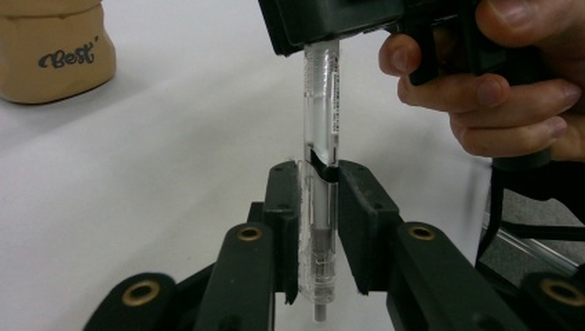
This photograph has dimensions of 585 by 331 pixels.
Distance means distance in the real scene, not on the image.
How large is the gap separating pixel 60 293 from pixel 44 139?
0.10m

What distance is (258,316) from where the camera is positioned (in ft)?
0.16

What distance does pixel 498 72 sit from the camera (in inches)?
6.08

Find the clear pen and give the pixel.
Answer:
(320, 171)

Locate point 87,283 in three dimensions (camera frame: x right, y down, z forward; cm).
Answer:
(-9.6, 5.5, 13.9)

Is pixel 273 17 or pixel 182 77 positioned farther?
pixel 182 77

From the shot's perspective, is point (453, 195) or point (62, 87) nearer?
point (62, 87)

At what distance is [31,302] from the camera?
0.13m

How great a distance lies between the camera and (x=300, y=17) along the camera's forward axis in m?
0.09

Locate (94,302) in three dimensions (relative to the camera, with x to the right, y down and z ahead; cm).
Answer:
(-9.0, 6.2, 13.5)

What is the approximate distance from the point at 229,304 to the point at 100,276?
12.7 centimetres

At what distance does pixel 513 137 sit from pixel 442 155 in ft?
0.43

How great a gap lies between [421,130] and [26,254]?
31.0cm

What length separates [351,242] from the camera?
8.2cm

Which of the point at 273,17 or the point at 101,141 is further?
the point at 101,141

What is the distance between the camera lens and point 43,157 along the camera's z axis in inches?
6.96

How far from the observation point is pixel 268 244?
0.07m

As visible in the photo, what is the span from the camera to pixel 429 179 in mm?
251
